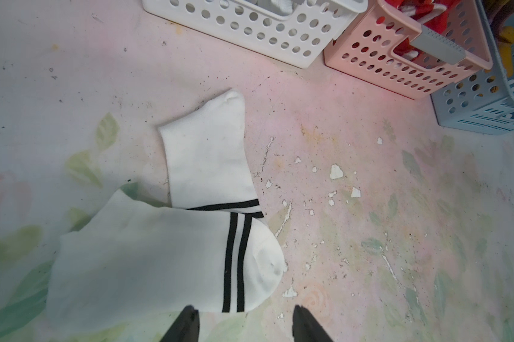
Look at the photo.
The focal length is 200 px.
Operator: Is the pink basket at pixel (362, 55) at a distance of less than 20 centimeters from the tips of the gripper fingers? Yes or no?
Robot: No.
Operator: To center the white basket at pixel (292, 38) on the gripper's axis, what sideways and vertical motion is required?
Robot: Right 4.9 centimeters, up 12.9 centimeters.
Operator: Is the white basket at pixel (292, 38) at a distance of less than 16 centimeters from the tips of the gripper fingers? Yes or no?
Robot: No.
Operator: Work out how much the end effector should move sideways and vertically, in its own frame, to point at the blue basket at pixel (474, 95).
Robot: Right 33.8 centimeters, up 7.4 centimeters.
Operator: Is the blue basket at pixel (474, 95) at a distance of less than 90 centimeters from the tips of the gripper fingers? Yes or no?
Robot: Yes.
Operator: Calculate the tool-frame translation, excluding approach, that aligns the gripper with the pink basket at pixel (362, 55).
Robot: Right 14.5 centimeters, up 11.8 centimeters.
